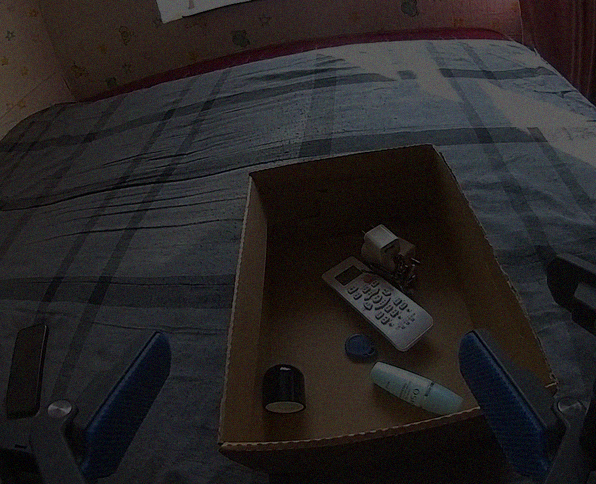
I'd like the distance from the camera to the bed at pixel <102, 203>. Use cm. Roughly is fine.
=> 64 centimetres
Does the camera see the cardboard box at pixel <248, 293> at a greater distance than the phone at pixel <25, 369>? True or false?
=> false
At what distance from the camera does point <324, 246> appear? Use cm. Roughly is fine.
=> 44 centimetres
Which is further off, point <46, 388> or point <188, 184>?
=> point <188, 184>
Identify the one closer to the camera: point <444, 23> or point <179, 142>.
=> point <179, 142>
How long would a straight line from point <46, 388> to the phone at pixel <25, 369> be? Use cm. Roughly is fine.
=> 6 centimetres
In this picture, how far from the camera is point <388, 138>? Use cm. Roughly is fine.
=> 59 centimetres
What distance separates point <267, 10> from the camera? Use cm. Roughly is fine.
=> 118 centimetres
